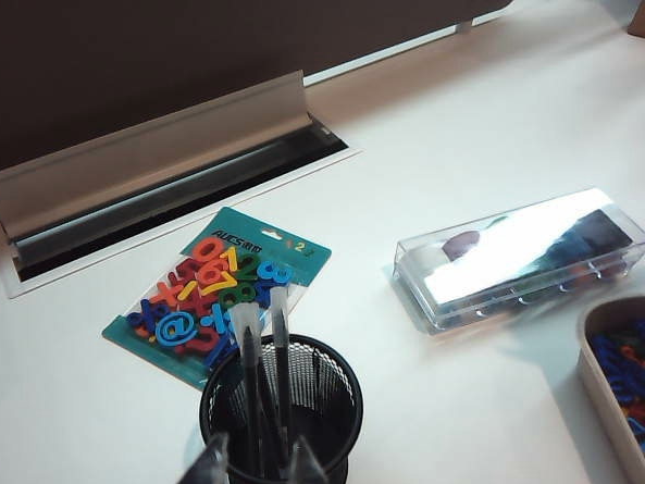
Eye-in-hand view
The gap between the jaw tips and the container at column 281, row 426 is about 8.7 inches.
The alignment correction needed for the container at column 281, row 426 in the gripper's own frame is 0.3 inches left and 6.2 inches down.
